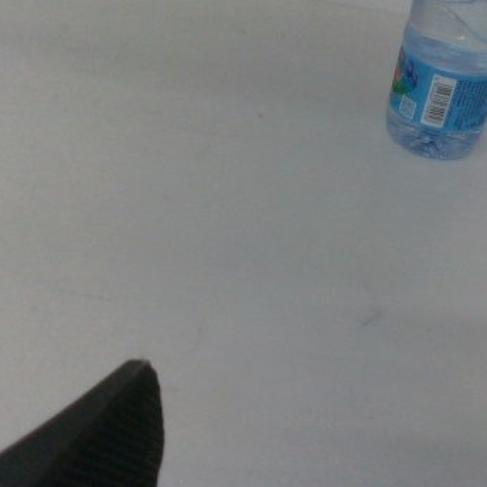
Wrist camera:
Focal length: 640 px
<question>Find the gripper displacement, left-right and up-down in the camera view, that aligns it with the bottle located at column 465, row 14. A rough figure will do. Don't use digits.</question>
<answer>right: three inches, up: three inches</answer>
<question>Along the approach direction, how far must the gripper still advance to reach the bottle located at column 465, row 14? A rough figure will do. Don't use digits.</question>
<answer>twelve inches</answer>
